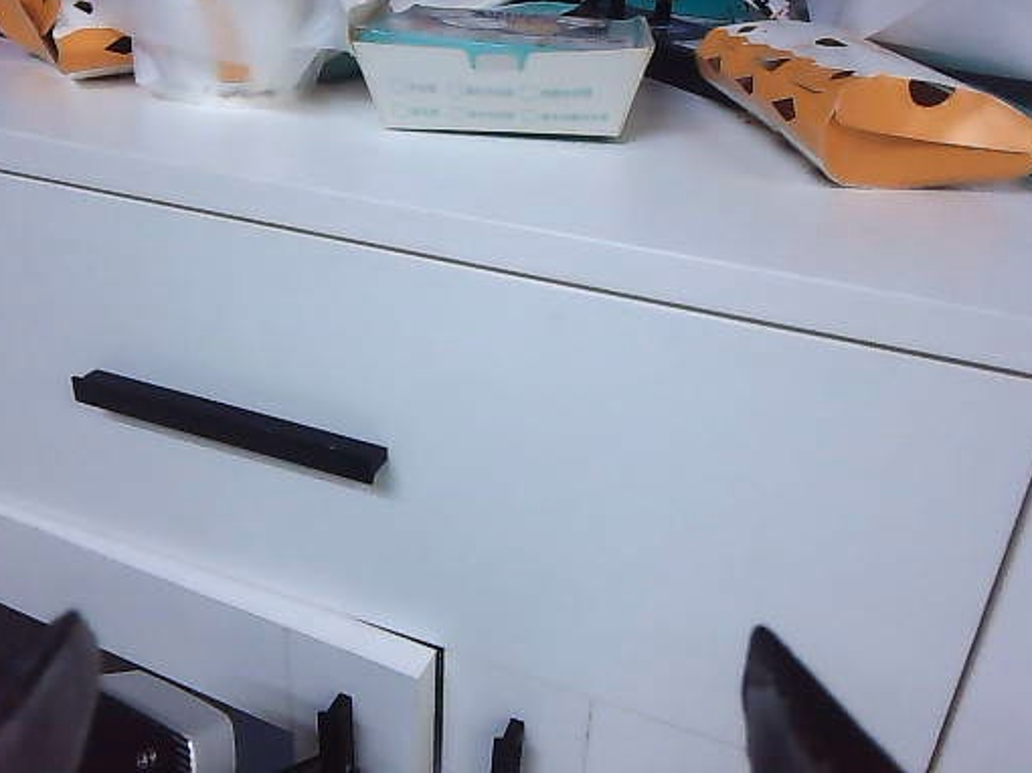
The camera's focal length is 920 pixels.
(1) Is the orange bag at pixel [854, 106] wider than 10 cm in width? (yes/no)
Solution: No
(2) To get the black drawer handle to the orange bag at pixel [854, 106], which way does it have to go in the frame: down or up?
Solution: Up
(3) Which way across the photo must the box at pixel [504, 63] be dragged so that it reaches the black drawer handle? Answer right or left.
Solution: Left
(4) If the camera stays put, does the orange bag at pixel [854, 106] need to go right or left to end up horizontally centred?
Solution: Left
(5) quick one: in the image, would the box at pixel [504, 63] go down or up to get to the black drawer handle?
Solution: Down
